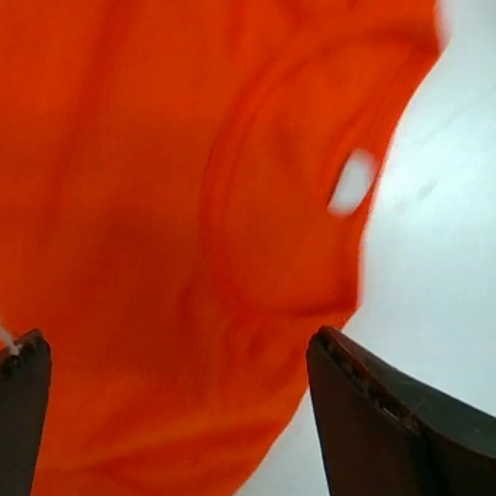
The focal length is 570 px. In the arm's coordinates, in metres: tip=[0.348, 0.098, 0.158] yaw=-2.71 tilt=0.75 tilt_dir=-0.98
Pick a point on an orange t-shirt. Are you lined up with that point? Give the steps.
Orange t-shirt: pixel (74, 117)
Going straight down, the gripper lands at: (222, 262)
Error right in the image ≈ -0.079 m
Error up in the image ≈ 0.078 m
Image right, in the arm's axes = (cos(yaw), sin(yaw)) = (cos(-2.71), sin(-2.71)) = (-0.908, -0.418)
Image up, in the arm's axes = (-sin(yaw), cos(yaw)) = (0.418, -0.908)
Move = error right × image right + error up × image up = -0.079 × (-0.908, -0.418) + 0.078 × (0.418, -0.908) = (0.104, -0.038) m
Goal = tip + move = (0.348, 0.098) + (0.104, -0.038) = (0.452, 0.060) m
Distance to move = √(0.104² + (-0.038)²) = 0.111 m
Lined up (within 0.02 m)? 0.111 ≥ 0.02, so no
